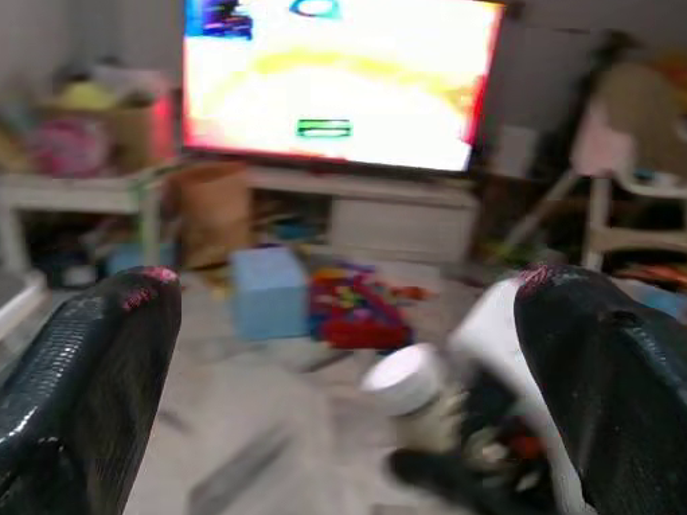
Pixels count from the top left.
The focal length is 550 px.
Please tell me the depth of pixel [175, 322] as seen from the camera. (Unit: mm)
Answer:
97 millimeters
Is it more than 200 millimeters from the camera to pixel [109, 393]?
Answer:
no
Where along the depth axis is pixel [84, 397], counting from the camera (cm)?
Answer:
6.2 centimeters
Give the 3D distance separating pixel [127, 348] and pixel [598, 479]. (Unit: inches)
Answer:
2.7 inches
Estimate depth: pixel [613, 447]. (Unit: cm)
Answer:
7.5 centimeters
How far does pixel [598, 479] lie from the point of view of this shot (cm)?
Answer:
7.7 centimeters
